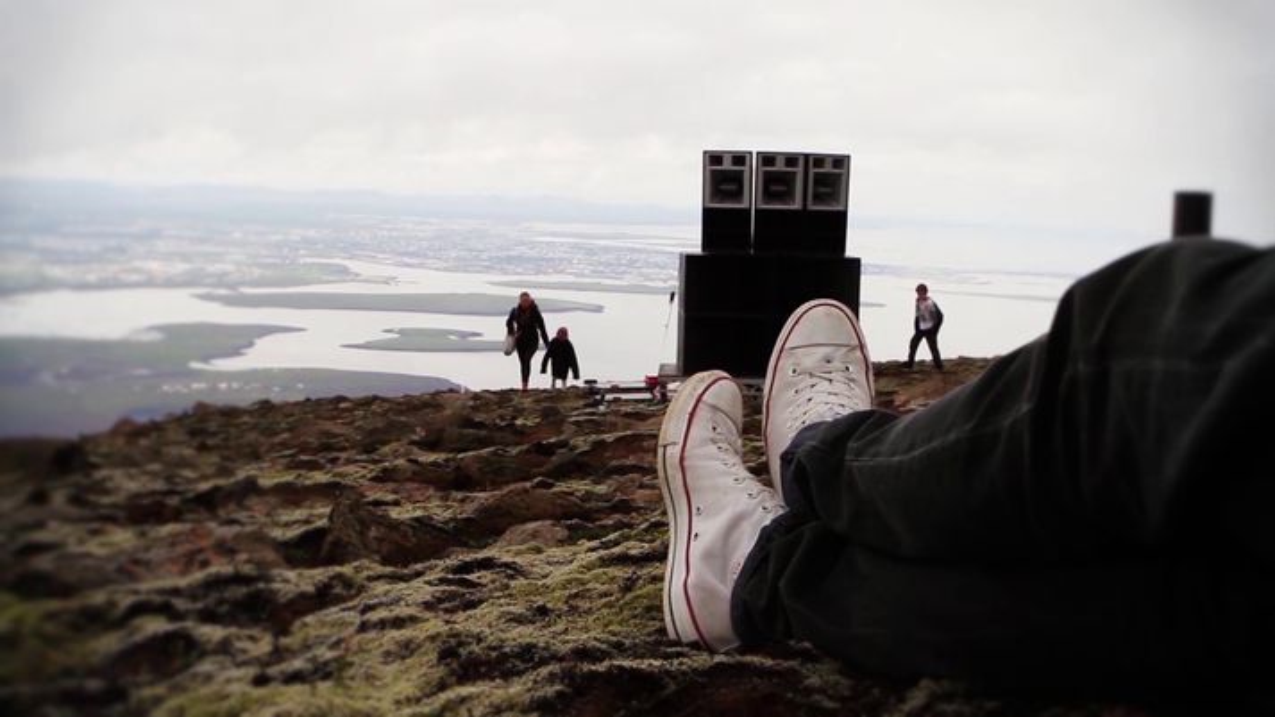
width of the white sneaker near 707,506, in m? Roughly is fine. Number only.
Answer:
0.1
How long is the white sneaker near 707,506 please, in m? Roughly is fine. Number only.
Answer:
0.3
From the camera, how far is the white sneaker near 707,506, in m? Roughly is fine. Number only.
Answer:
1.6
